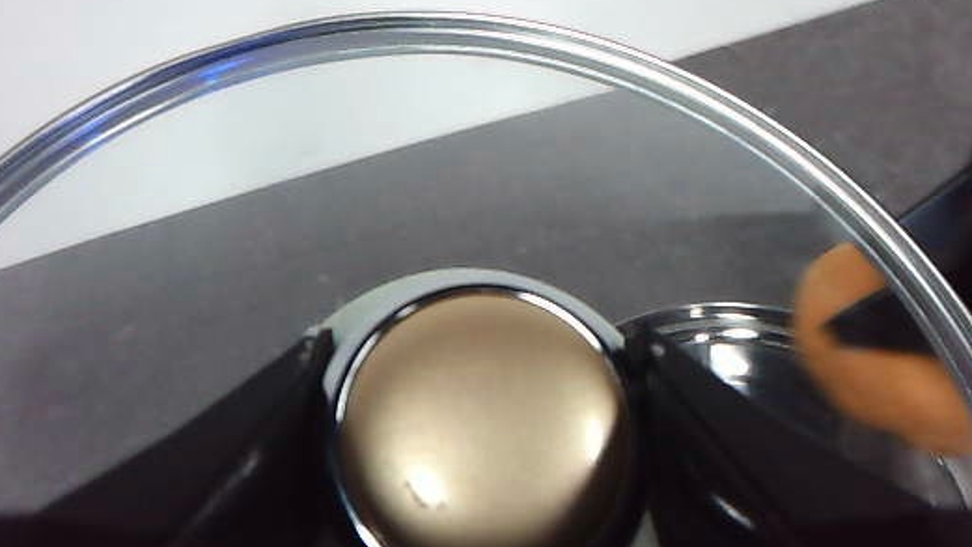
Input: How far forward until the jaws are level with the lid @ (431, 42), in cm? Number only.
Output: 7.7
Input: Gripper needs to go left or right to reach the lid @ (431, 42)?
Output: left
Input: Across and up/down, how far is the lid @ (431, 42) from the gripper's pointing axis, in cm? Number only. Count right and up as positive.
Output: [-1.1, 3.4]
